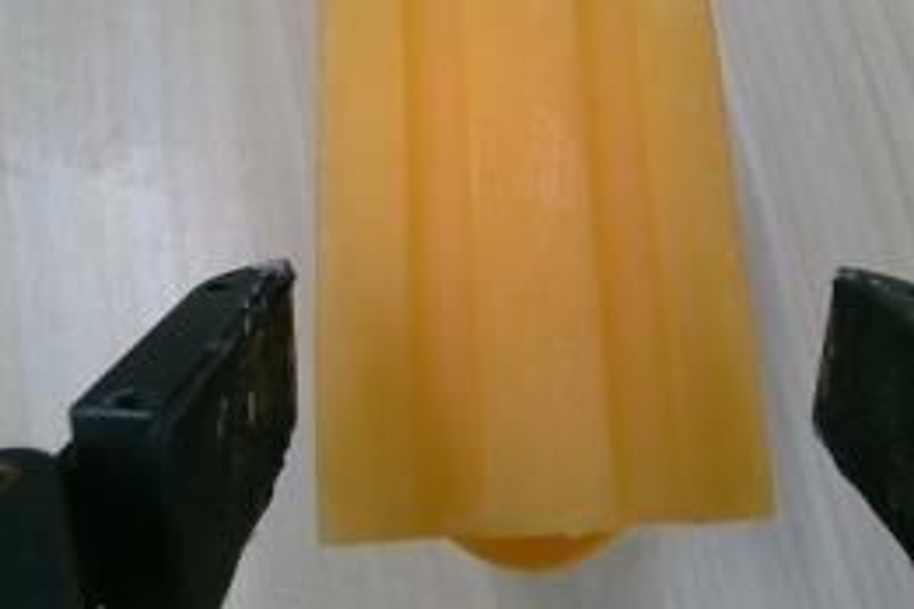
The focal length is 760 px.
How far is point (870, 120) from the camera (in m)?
0.23
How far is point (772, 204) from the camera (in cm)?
22.1
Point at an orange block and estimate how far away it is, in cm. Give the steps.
Pixel: (541, 397)
Opposite edges: (320, 243), (740, 243)
Size in the image = 740 - 320 = 420 px
Real size ≈ 7.0 cm
Depth = focal length × real size / size in the image = 760 × 7.0 / 420 = 12.7 cm
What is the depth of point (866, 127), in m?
0.23
